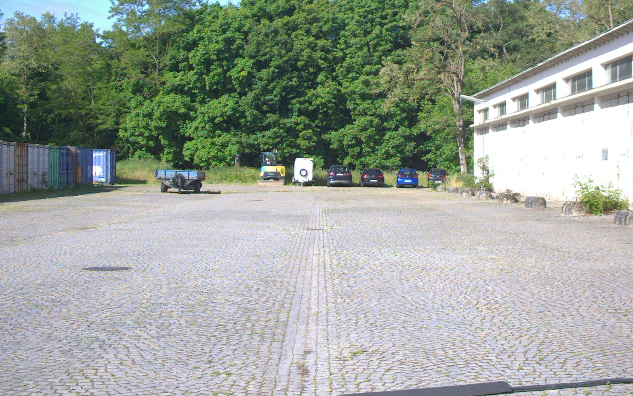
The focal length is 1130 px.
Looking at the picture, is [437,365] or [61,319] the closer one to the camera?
[437,365]

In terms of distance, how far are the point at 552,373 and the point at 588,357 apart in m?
0.77

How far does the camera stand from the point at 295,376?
28.1ft

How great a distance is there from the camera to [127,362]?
8.73 meters

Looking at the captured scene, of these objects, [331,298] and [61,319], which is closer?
[61,319]

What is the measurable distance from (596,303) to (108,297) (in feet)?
17.9

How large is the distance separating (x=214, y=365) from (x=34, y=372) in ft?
4.50

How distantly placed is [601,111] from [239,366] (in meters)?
33.0

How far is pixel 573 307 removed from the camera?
11.9 meters

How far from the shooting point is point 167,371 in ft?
27.7

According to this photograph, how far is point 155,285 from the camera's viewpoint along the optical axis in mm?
14297

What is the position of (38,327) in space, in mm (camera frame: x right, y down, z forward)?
(-2569, 1240, 10533)

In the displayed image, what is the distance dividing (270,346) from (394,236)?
49.8 ft

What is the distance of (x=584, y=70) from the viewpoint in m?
41.8

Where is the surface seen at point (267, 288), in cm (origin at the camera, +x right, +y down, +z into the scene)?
(-59, 118, 1413)

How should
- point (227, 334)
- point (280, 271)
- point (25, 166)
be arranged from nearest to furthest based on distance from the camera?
point (227, 334) → point (280, 271) → point (25, 166)

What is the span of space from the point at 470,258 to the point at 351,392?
1065 centimetres

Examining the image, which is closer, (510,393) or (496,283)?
(510,393)

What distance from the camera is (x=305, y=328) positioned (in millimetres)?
10887

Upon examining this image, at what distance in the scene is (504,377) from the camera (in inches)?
326

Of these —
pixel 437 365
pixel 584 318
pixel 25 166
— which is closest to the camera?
pixel 437 365

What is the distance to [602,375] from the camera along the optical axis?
813 centimetres

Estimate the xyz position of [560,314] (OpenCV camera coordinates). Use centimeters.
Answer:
(245, 119, 1124)
